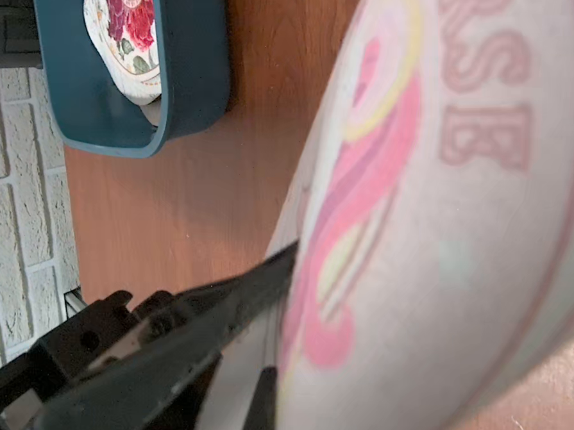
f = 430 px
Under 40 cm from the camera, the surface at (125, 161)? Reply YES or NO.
NO
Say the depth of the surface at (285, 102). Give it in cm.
About 29.8 cm
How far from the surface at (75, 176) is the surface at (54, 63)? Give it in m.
About 0.235 m
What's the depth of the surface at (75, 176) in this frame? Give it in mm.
About 648 mm
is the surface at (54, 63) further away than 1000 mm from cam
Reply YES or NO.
NO
